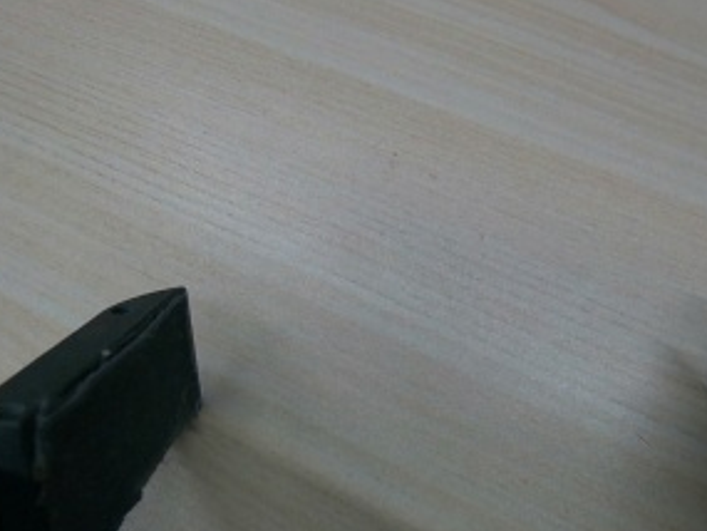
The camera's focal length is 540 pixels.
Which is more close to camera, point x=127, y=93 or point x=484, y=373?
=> point x=484, y=373
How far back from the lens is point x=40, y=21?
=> 15.6 centimetres
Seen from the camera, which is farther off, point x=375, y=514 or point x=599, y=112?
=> point x=599, y=112
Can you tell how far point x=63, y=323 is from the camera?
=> 11.8 centimetres
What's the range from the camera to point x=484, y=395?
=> 10.6 centimetres
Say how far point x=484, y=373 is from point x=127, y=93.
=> 11.1 centimetres
